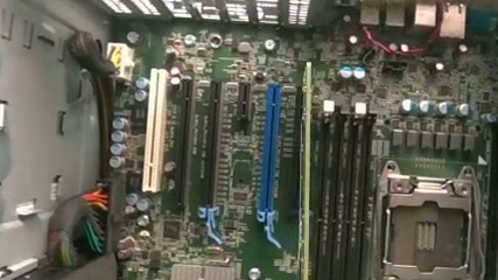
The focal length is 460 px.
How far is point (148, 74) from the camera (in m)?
0.334
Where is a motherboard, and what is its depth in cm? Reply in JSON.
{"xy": [334, 165], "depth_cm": 33.0}
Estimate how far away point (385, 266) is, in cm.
32.5
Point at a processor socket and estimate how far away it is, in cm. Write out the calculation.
Pixel: (425, 229)
Edges: (373, 231), (475, 238)
Span in pixels = sqrt((475 - 373)**2 + (238 - 231)**2) = 102 px
Physical span ~ 7.4 cm
Depth = focal length * physical span / span in pixels = 460 * 7.4 / 102 = 33.4 cm
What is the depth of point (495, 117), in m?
0.330
